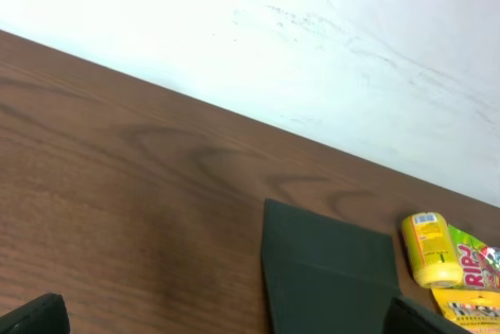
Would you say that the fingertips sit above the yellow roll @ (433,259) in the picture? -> No.
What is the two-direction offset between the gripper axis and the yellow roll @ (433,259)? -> Move the gripper 27.3 cm right and 20.2 cm down.
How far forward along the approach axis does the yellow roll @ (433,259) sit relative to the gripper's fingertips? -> That'd be 28.9 cm.
